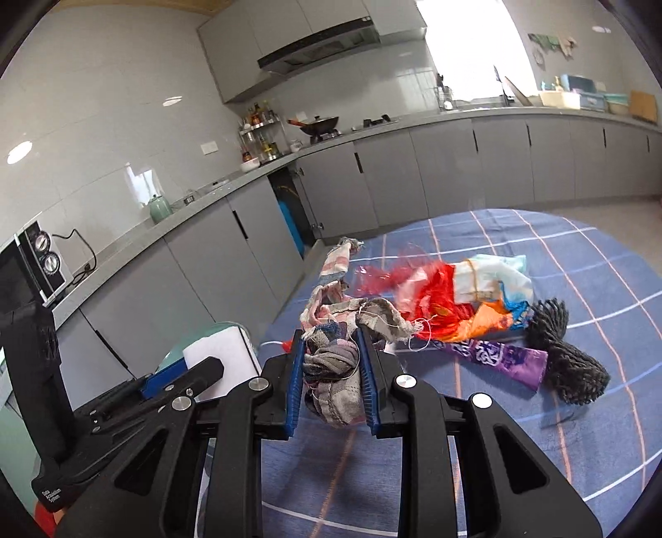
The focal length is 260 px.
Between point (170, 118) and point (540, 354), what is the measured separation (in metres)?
2.020

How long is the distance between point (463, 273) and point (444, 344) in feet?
0.232

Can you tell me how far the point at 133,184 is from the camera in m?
1.075

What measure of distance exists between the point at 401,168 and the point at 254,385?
172.0 cm

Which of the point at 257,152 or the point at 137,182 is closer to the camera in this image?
the point at 137,182

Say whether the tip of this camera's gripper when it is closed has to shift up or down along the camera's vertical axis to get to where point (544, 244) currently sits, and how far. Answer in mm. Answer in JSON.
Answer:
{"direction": "up", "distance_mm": 78}

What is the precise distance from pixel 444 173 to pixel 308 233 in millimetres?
1117

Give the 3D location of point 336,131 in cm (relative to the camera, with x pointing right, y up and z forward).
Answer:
(7.0, 108.8, 177.6)

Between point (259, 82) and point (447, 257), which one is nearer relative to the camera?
point (447, 257)

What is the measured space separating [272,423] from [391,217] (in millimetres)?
1823

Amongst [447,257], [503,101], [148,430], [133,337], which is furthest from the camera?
[503,101]

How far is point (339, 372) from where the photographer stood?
0.333 ft

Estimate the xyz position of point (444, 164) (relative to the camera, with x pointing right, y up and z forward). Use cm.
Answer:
(76.6, 70.1, 144.6)

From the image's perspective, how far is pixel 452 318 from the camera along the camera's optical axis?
20.2 centimetres

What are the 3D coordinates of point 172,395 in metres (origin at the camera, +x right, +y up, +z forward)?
(-0.094, -0.076, 0.122)

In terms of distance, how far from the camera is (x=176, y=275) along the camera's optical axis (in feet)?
2.570

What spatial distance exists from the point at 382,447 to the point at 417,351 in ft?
0.362

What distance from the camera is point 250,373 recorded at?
0.169m

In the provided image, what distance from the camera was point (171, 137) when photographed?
1.302 m

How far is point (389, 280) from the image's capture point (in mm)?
302

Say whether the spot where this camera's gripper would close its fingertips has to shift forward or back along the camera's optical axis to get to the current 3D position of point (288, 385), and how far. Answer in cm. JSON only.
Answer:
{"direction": "back", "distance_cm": 4.8}

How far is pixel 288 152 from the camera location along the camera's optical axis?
2.183 meters

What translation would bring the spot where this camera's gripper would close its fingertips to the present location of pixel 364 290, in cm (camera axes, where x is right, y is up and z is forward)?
(4.7, 1.3, 19.9)

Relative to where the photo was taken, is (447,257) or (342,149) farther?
(342,149)

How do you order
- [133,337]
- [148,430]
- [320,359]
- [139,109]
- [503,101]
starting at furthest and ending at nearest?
[503,101] > [139,109] > [133,337] > [320,359] > [148,430]

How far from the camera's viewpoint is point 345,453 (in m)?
0.169

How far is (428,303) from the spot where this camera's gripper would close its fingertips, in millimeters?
103
